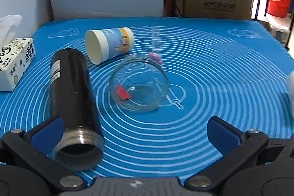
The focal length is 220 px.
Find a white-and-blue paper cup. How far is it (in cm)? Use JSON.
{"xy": [108, 44], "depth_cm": 40.7}
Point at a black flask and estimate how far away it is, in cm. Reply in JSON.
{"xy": [72, 88], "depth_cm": 27.3}
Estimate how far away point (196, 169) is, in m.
0.23
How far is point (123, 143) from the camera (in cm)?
27.0
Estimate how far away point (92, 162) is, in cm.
23.2
